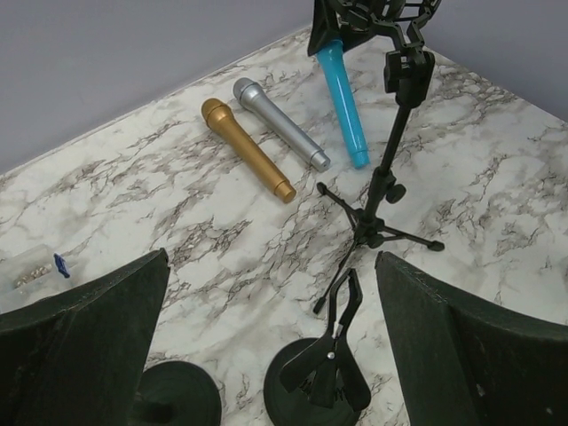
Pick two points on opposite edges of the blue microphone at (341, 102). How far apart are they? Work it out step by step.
Real size ≈ 19.9 cm
Endpoints: (328, 44), (357, 168)
Apparent size = √((357 - 328)² + (168 - 44)²) = 127 px
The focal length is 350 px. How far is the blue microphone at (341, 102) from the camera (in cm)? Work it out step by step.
Distance from the camera = focal length · real size / apparent size = 350 · 19.9 / 127 = 54.8 cm
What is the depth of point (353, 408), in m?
0.19
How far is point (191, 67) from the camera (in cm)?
67.3
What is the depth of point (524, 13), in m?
0.61
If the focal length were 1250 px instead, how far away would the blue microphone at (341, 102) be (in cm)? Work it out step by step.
Distance from the camera = focal length · real size / apparent size = 1250 · 19.9 / 127 = 195.9 cm
